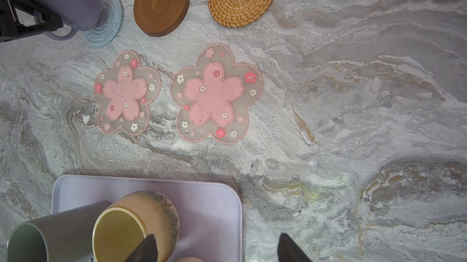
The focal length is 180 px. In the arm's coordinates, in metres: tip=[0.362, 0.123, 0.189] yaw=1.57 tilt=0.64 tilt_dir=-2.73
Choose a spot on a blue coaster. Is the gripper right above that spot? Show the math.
Blue coaster: at (104, 31)
Where the gripper would land: (247, 192)
Error right in the picture ≈ -0.275 m
Error up in the picture ≈ 0.288 m
Picture right, in the arm's axes = (cos(yaw), sin(yaw)) = (cos(1.57), sin(1.57)) = (0.001, 1.000)
Picture up, in the arm's axes = (-sin(yaw), cos(yaw)) = (-1.000, 0.001)
Move = error right × picture right + error up × picture up = -0.275 × (0.001, 1.000) + 0.288 × (-1.000, 0.001) = (-0.288, -0.275) m
Target = tip + move = (0.362, 0.123) + (-0.288, -0.275) = (0.074, -0.152) m
Length of the move = √((-0.288)² + (-0.275)²) = 0.398 m
Lined up (within 0.02 m)? 0.398 ≥ 0.02, so no
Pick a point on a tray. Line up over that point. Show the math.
Tray: at (206, 202)
Where the gripper would land: (247, 192)
Error right in the picture ≈ -0.063 m
Error up in the picture ≈ -0.016 m
Picture right, in the arm's axes = (cos(yaw), sin(yaw)) = (cos(1.57), sin(1.57)) = (0.001, 1.000)
Picture up, in the arm's axes = (-sin(yaw), cos(yaw)) = (-1.000, 0.001)
Move = error right × picture right + error up × picture up = -0.063 × (0.001, 1.000) + (-0.016) × (-1.000, 0.001) = (0.016, -0.063) m
Target = tip + move = (0.362, 0.123) + (0.016, -0.063) = (0.378, 0.060) m
Length of the move = √(0.016² + (-0.063)²) = 0.065 m
Lined up already (within 0.02 m)? 0.065 ≥ 0.02, so no
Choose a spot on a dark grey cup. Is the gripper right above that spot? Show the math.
Dark grey cup: at (50, 241)
Where the gripper would land: (247, 192)
Error right in the picture ≈ -0.229 m
Error up in the picture ≈ -0.048 m
Picture right, in the arm's axes = (cos(yaw), sin(yaw)) = (cos(1.57), sin(1.57)) = (0.001, 1.000)
Picture up, in the arm's axes = (-sin(yaw), cos(yaw)) = (-1.000, 0.001)
Move = error right × picture right + error up × picture up = -0.229 × (0.001, 1.000) + (-0.048) × (-1.000, 0.001) = (0.048, -0.229) m
Target = tip + move = (0.362, 0.123) + (0.048, -0.229) = (0.410, -0.106) m
Length of the move = √(0.048² + (-0.229)²) = 0.234 m
Lined up (within 0.02 m)? 0.234 ≥ 0.02, so no
